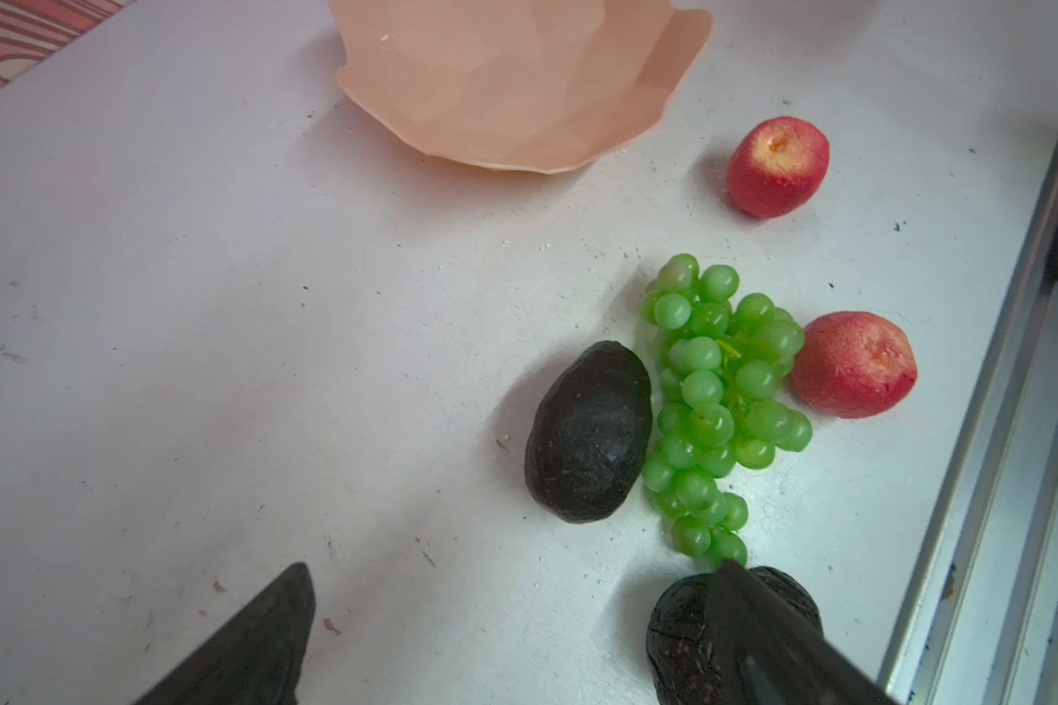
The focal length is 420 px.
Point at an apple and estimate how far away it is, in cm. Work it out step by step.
Pixel: (781, 156)
Edge pixels: (746, 136), (809, 198)
Size in pixels = √((809 - 746)² + (198 - 136)²) = 88 px
Real size ≈ 5.3 cm
Distance = focal length × real size / size in pixels = 420 × 5.3 / 88 = 25.3 cm
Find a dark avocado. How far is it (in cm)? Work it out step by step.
Pixel: (590, 433)
Edge pixels: (565, 519), (618, 343)
Size in pixels = √((618 - 565)² + (519 - 343)²) = 184 px
Real size ≈ 8.8 cm
Distance = focal length × real size / size in pixels = 420 × 8.8 / 184 = 20.1 cm
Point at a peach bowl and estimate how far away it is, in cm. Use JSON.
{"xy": [520, 79], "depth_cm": 33.1}
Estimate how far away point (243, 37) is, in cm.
35.6
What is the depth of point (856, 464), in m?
0.243
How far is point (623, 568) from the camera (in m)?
0.224
